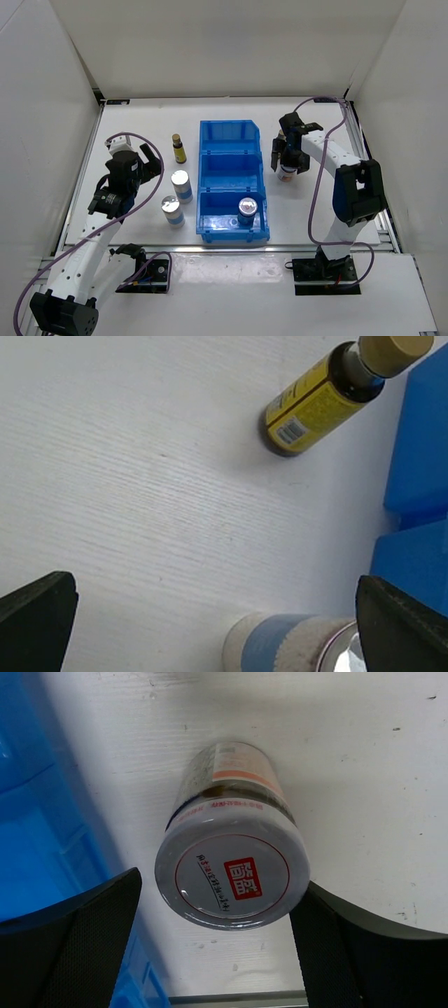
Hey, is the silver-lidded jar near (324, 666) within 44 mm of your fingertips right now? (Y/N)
N.

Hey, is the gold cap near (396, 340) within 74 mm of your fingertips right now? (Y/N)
N.

